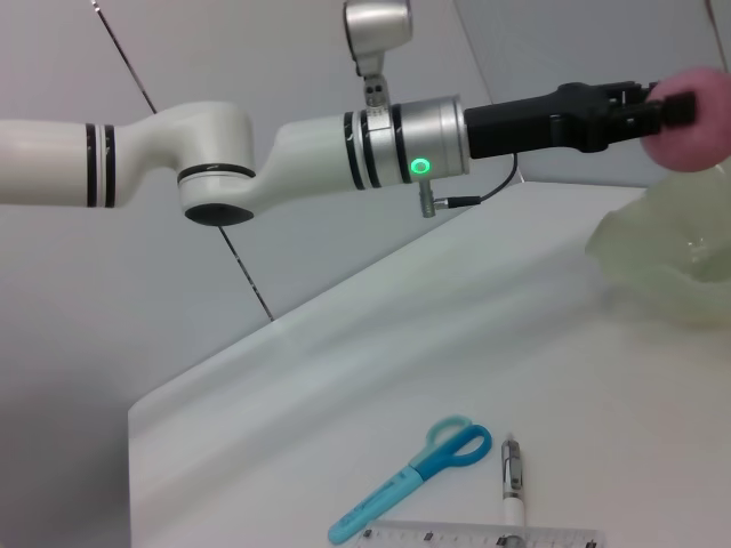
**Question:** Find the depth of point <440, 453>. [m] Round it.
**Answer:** approx. 0.46 metres

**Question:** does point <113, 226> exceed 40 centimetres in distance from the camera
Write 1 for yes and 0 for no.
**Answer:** 1

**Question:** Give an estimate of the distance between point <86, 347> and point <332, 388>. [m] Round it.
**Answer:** approx. 0.35 metres

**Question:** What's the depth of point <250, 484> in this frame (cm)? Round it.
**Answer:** approx. 54 centimetres

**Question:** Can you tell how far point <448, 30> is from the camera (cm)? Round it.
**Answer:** approx. 91 centimetres

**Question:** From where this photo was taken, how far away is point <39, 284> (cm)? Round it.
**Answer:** approx. 79 centimetres

